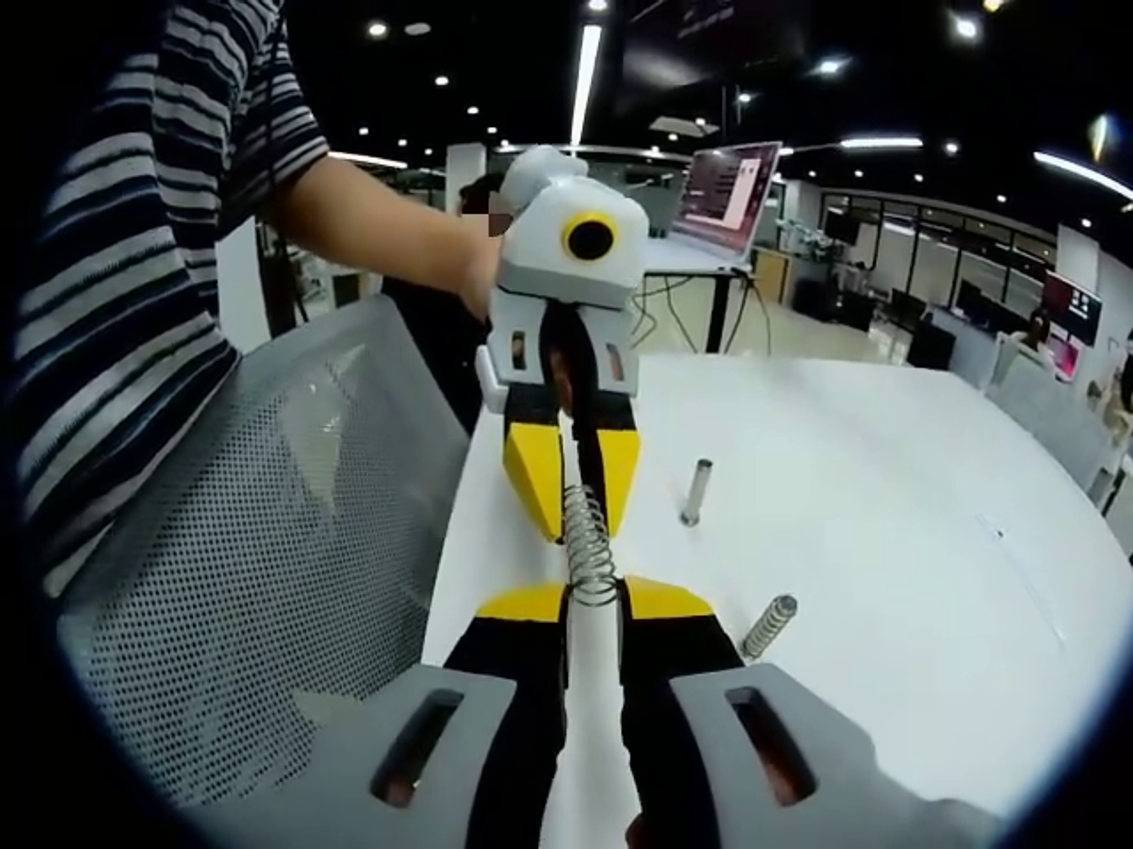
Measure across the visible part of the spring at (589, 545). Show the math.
Physical size ≈ 1.6 cm
Edge pixels: (566, 548), (608, 543)
Size in pixels = sqrt((608 - 566)^2 + (548 - 543)^2) = 42 px
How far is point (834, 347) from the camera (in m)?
3.48
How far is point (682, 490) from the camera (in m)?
0.32
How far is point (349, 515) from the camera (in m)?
0.21
